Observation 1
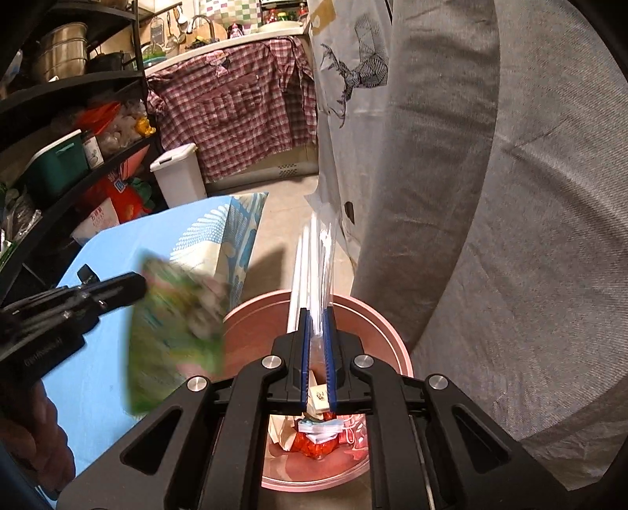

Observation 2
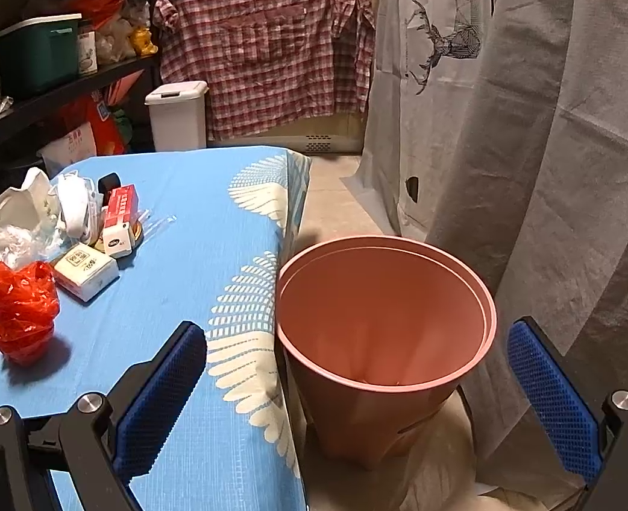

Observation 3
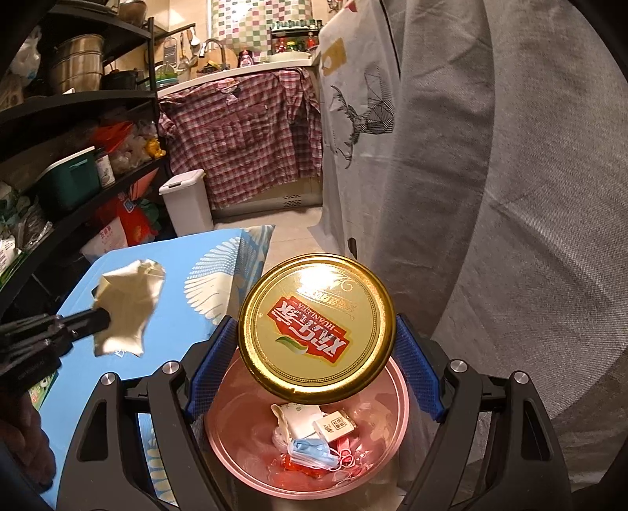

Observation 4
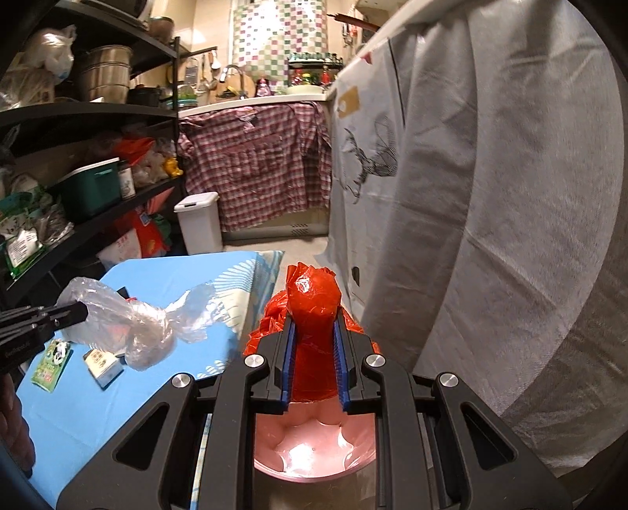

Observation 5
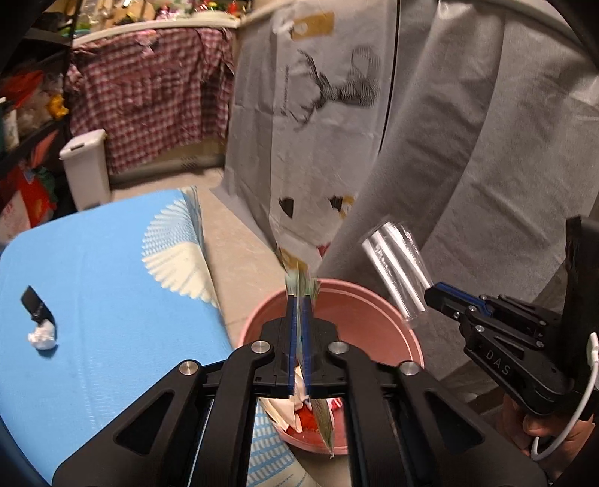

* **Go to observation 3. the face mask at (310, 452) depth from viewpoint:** 0.309 m
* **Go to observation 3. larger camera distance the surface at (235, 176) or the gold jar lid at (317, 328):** the surface at (235, 176)
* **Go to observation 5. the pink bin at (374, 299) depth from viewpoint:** 0.340 m
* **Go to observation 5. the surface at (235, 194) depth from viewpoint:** 0.969 m
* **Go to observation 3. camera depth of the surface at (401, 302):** 0.305 m
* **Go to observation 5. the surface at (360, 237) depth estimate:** 0.356 m
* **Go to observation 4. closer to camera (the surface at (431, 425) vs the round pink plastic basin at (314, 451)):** the surface at (431, 425)
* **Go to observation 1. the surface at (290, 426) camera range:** 0.332 m
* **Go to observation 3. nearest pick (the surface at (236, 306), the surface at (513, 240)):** the surface at (513, 240)
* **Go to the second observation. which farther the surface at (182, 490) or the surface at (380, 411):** the surface at (380, 411)
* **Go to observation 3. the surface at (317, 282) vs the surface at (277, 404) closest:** the surface at (317, 282)
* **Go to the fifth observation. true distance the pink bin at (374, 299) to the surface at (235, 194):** 0.805 m
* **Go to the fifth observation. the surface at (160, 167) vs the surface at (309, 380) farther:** the surface at (160, 167)
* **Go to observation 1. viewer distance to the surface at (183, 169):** 0.902 m
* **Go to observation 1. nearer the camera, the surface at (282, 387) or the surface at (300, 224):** the surface at (282, 387)
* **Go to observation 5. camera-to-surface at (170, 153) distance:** 0.988 m
